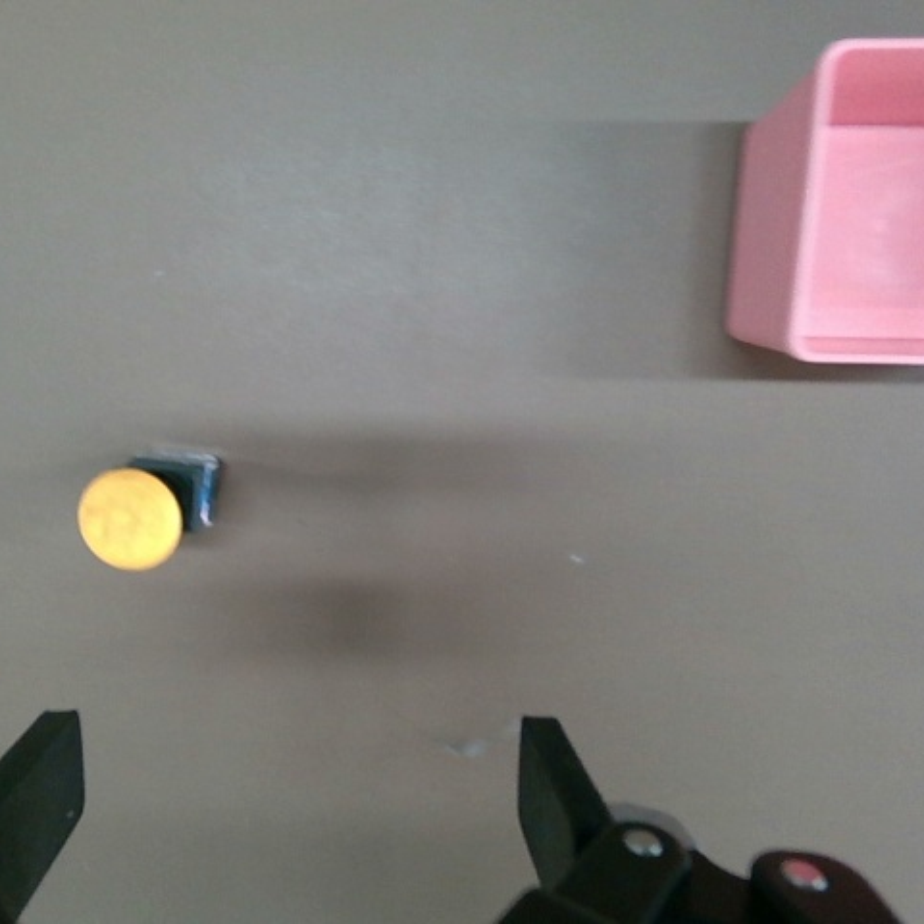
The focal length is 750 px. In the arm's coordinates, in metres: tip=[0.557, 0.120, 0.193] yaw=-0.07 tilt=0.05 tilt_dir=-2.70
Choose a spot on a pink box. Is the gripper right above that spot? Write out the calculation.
Pink box: at (865, 210)
Going straight down, the gripper lands at: (347, 531)
Gap right in the picture ≈ 0.231 m
Gap up in the picture ≈ 0.145 m
Picture right, in the arm's axes = (cos(yaw), sin(yaw)) = (cos(-0.07), sin(-0.07)) = (0.998, -0.070)
Picture up, in the arm's axes = (-sin(yaw), cos(yaw)) = (0.070, 0.998)
Move = gap right × picture right + gap up × picture up = 0.231 × (0.998, -0.070) + 0.145 × (0.070, 0.998) = (0.241, 0.129) m
Target = tip + move = (0.557, 0.120) + (0.241, 0.129) = (0.798, 0.249) m
Length of the move = √(0.241² + 0.129²) = 0.273 m
Lined up (within 0.02 m)? 0.273 ≥ 0.02, so no
